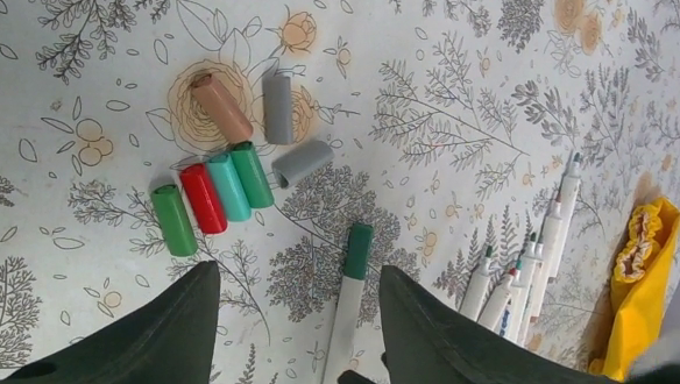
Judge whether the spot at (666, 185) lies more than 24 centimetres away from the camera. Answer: Yes
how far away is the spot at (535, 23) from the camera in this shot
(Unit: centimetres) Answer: Roughly 35.2 centimetres.
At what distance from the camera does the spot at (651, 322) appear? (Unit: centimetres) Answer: I'd estimate 55.2 centimetres.
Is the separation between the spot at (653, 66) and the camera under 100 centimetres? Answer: Yes
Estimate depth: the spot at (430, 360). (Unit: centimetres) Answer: Roughly 9.0 centimetres from the viewpoint.
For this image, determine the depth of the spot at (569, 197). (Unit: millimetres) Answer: Somewhere near 421 millimetres.
